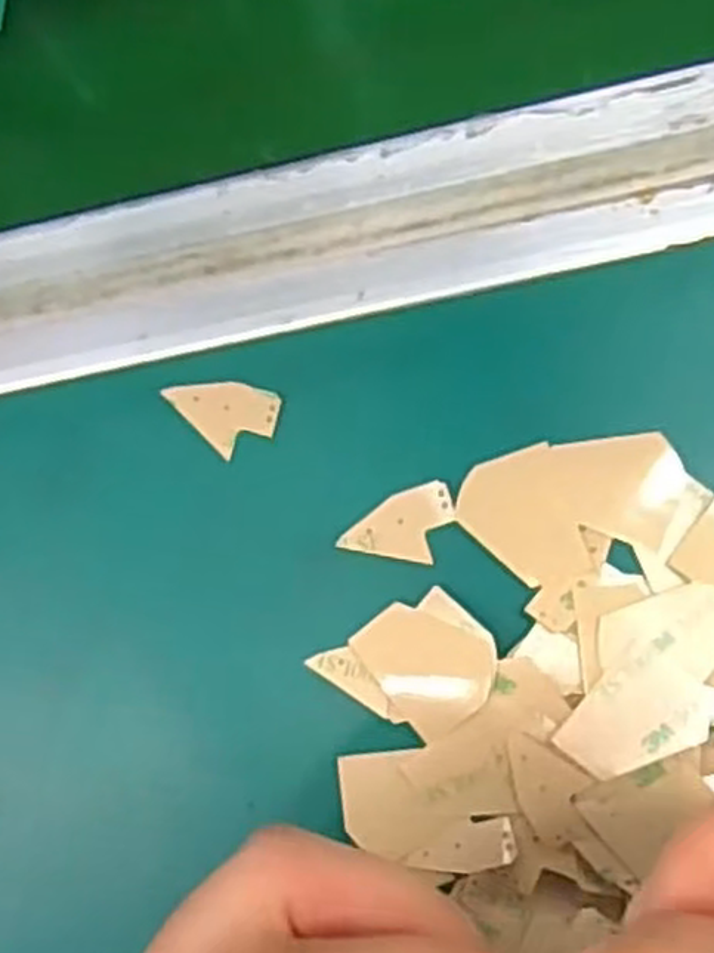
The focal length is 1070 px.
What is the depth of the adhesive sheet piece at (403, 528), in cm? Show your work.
Edges: (337, 547), (446, 485)
Physical size: about 2.8 cm
Size in the image = sqrt((446 - 337)^2 + (547 - 485)^2) = 125 px
Distance from the camera = focal length * physical size / size in the image = 1070 * 2.8 / 125 = 24.0 cm
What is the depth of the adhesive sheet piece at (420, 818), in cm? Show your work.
Edges: (344, 824), (512, 824)
Physical size: about 3.7 cm
Size in the image = 512 - 344 = 168 px
Distance from the camera = focal length * physical size / size in the image = 1070 * 3.7 / 168 = 23.6 cm
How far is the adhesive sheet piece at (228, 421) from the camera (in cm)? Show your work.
Edges: (162, 399), (281, 399)
Physical size: about 2.7 cm
Size in the image = 281 - 162 = 119 px
Distance from the camera = focal length * physical size / size in the image = 1070 * 2.7 / 119 = 24.3 cm
